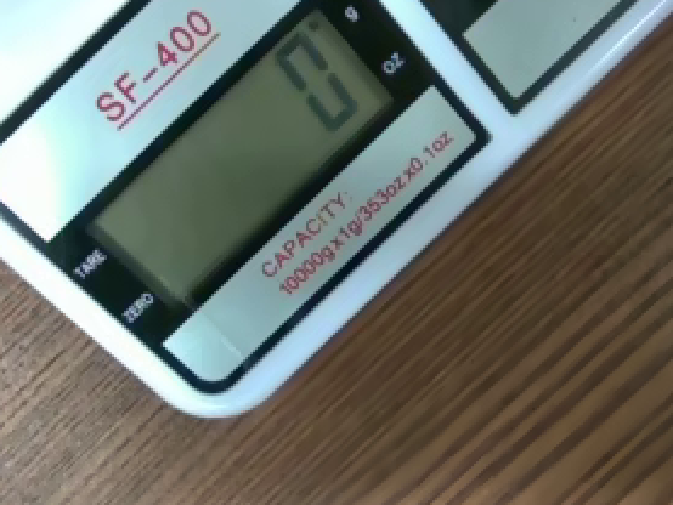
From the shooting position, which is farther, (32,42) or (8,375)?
(8,375)

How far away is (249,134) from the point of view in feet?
0.437

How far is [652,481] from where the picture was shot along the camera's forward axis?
16.6cm

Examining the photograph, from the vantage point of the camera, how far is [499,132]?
0.140 meters

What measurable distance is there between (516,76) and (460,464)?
0.079m

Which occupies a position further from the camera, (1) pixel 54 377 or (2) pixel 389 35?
(1) pixel 54 377

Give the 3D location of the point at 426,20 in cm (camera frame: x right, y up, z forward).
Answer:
(1.5, 3.9, 13.4)

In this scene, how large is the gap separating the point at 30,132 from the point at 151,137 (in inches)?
0.72

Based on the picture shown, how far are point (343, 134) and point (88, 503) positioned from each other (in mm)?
89

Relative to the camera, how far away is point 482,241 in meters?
0.158

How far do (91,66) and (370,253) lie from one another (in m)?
0.054

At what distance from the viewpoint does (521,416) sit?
16.2 cm

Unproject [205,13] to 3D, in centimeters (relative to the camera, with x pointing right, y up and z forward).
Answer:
(-2.0, 3.7, 12.9)

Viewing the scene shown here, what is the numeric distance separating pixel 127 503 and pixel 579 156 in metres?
0.114

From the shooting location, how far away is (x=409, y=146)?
138 millimetres

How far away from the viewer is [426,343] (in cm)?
15.9

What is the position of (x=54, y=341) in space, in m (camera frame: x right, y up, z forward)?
(-0.053, -0.017, 0.154)

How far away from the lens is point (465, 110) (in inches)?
5.43

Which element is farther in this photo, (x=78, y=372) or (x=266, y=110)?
(x=78, y=372)

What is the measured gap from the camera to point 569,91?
0.141 meters

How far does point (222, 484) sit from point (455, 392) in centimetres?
5.1
